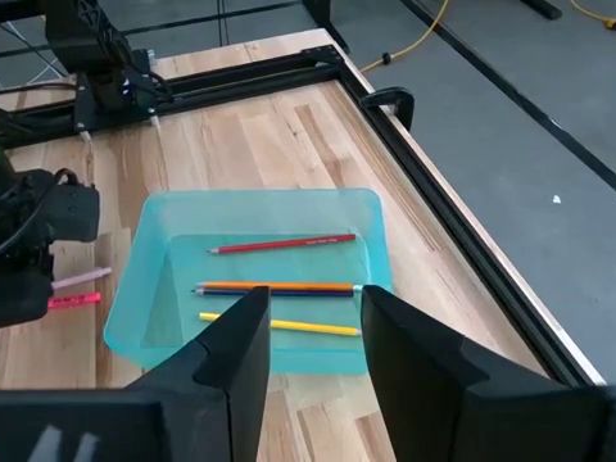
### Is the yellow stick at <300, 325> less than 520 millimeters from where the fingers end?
Yes.

